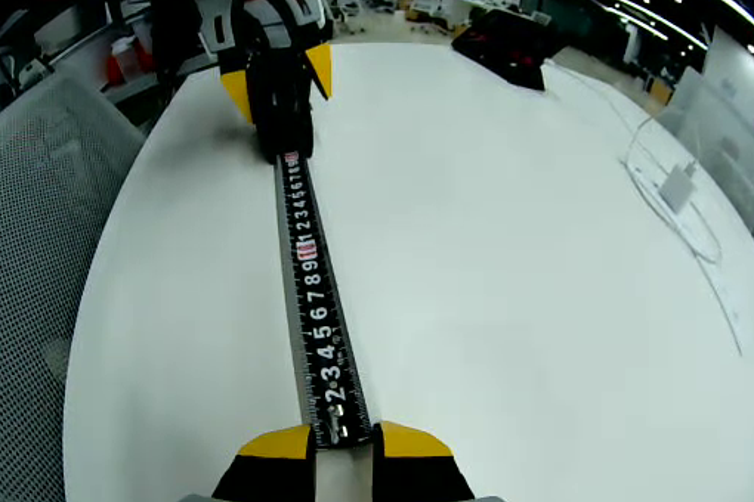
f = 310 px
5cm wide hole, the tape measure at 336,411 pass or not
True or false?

true

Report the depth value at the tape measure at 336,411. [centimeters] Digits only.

12.0

